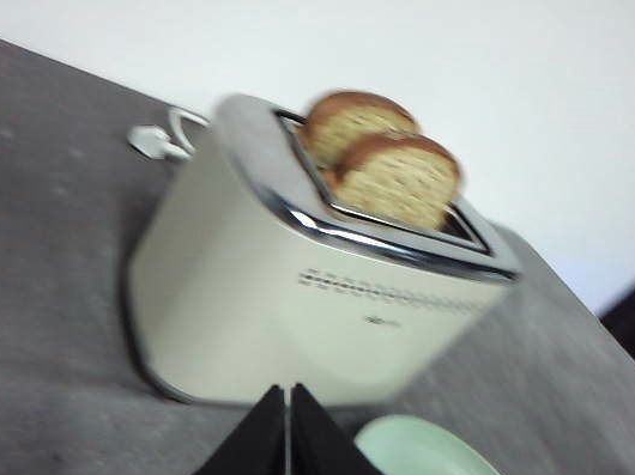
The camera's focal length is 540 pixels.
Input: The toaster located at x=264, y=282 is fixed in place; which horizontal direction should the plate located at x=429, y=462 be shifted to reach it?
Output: Left.
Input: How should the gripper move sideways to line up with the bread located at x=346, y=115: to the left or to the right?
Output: Right.
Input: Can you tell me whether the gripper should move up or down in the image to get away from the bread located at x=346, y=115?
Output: Down.
